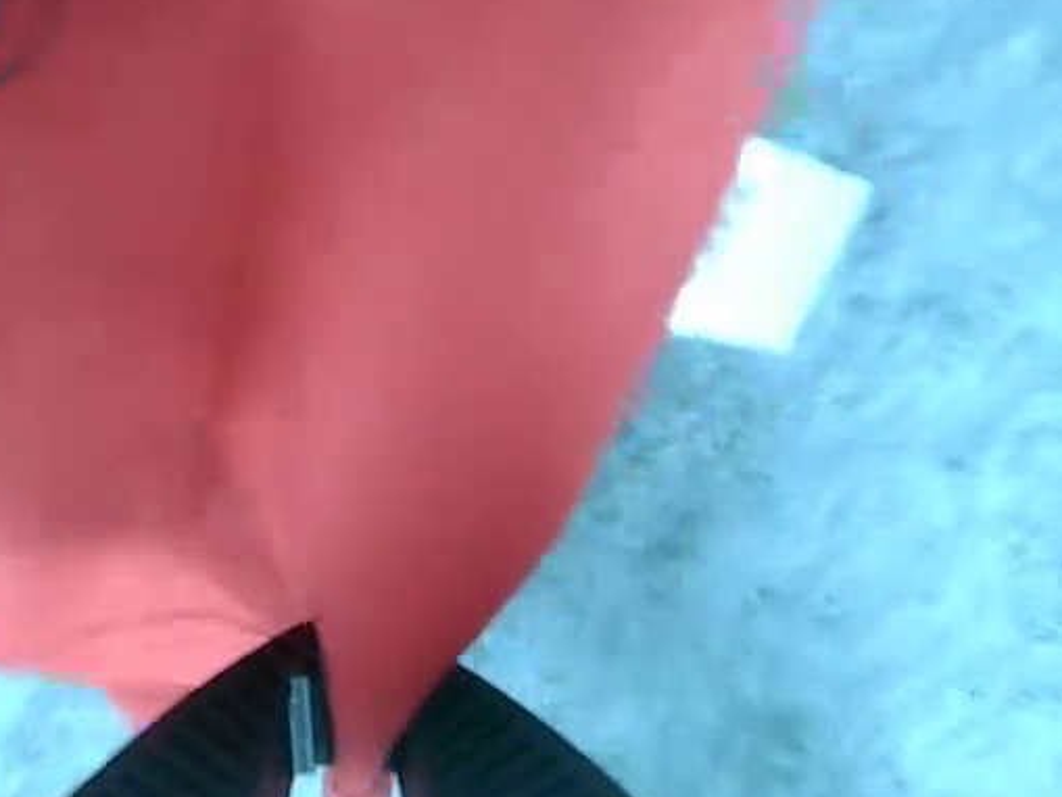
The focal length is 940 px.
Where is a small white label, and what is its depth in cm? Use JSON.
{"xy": [789, 215], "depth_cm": 12.5}
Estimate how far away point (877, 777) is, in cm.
18.9
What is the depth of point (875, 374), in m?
0.142
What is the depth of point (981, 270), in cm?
13.4
